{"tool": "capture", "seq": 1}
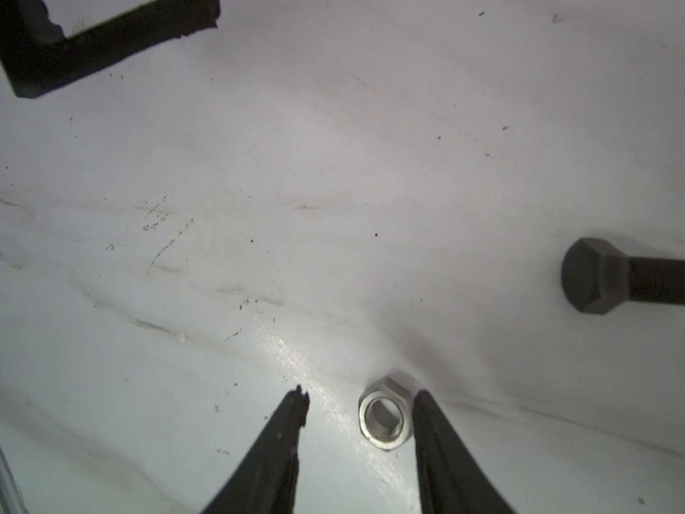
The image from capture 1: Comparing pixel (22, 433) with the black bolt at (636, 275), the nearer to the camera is the black bolt at (636, 275).
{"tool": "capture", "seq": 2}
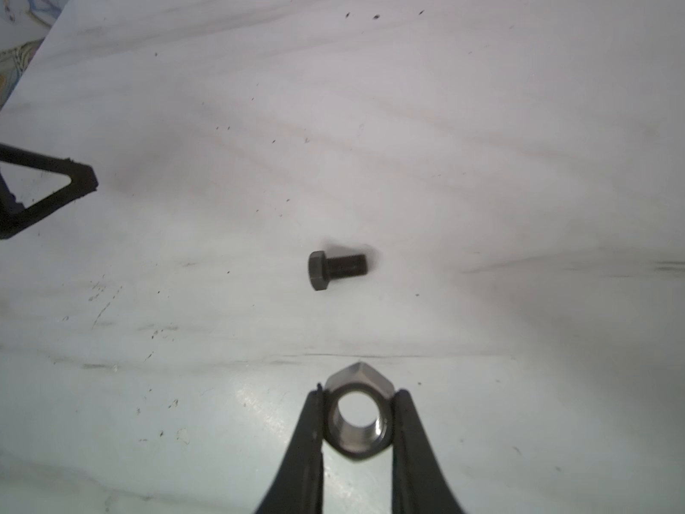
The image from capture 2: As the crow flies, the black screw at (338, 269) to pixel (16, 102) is 55 cm.
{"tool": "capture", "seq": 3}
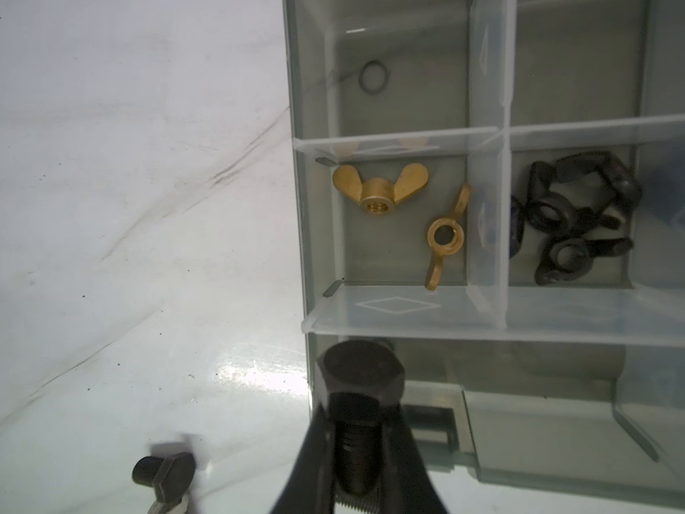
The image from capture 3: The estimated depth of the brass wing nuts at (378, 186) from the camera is 13 cm.
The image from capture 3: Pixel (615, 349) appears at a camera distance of 14 cm.
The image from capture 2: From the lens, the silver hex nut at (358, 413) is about 8 cm away.
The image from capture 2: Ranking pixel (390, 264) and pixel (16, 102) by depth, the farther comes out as pixel (16, 102).
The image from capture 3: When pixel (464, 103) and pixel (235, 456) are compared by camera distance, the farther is pixel (235, 456).
